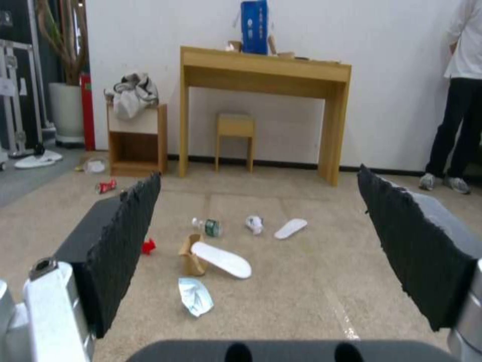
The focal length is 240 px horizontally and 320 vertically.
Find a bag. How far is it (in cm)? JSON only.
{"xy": [136, 92], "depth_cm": 186.2}
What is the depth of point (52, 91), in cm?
236.4
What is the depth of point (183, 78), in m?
1.895
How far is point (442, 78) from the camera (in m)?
2.473
